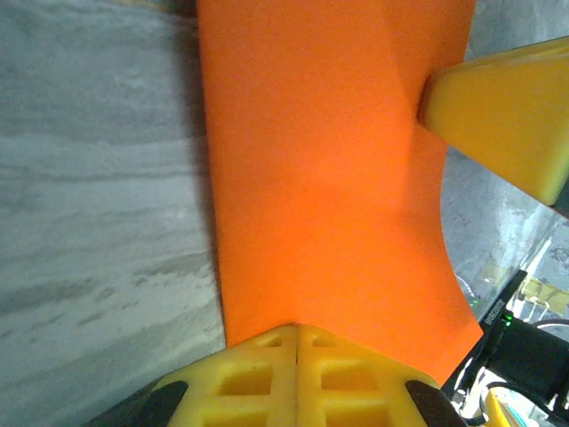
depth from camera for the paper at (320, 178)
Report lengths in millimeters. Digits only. 78
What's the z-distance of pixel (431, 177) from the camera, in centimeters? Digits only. 11.8
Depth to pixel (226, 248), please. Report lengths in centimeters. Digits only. 6.5
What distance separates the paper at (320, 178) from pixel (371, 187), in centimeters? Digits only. 2.2
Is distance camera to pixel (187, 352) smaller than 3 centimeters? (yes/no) No
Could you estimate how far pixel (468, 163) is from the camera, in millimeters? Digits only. 148
